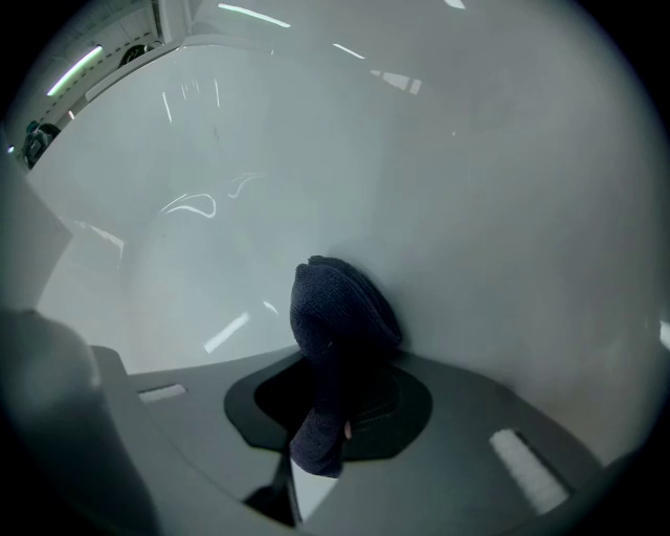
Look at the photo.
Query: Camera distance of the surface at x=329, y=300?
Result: 9.6 cm
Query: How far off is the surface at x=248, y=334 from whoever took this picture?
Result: 23.1 cm
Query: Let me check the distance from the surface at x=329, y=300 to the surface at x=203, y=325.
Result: 31.8 cm
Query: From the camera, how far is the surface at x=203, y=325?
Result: 25.3 cm
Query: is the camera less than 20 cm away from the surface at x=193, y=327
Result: no
